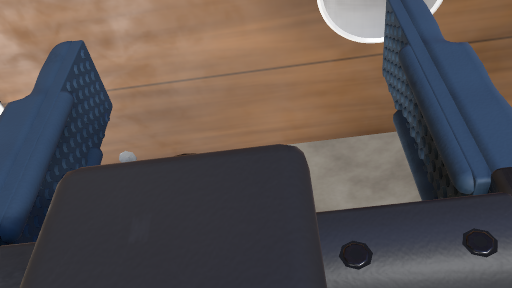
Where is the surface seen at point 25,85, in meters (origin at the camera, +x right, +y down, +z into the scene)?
(-0.235, -0.060, 0.479)

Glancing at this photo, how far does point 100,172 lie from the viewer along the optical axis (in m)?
0.057

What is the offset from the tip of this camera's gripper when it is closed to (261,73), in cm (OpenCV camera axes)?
(1.1, -4.2, 32.1)

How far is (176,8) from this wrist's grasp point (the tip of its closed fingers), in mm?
292

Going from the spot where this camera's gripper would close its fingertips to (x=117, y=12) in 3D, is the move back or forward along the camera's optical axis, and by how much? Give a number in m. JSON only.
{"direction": "forward", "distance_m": 0.270}

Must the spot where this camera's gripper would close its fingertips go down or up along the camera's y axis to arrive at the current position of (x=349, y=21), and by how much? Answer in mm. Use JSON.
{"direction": "up", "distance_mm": 63}

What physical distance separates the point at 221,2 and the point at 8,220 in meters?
0.354

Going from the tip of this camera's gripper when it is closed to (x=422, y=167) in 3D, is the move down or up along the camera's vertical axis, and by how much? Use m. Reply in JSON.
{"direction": "down", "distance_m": 0.035}

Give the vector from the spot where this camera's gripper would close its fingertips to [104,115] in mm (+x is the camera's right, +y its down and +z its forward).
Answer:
(-46, 20, 4)

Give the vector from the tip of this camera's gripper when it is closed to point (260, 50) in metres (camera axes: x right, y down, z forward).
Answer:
(0.010, -0.062, 0.302)

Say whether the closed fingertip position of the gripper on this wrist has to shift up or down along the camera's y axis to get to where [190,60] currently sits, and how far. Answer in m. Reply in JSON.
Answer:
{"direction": "up", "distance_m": 0.053}

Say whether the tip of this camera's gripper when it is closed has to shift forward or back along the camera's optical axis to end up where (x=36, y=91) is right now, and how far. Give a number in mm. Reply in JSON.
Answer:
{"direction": "back", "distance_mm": 25}

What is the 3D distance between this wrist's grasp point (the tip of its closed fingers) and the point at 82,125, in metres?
0.054

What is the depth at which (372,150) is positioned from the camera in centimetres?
167.4

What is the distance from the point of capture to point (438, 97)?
0.106 metres

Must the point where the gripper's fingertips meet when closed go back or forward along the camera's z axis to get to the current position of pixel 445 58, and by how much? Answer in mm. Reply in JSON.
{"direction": "back", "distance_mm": 41}

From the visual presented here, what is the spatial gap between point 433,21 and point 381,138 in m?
1.554

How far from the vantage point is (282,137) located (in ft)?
1.772

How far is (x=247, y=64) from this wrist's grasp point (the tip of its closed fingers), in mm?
317

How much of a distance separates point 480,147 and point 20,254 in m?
0.087
